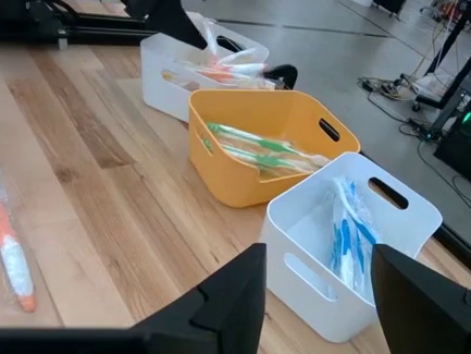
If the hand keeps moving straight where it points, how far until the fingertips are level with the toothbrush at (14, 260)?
14.9 centimeters
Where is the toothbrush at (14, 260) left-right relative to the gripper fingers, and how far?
left 22.9 centimeters
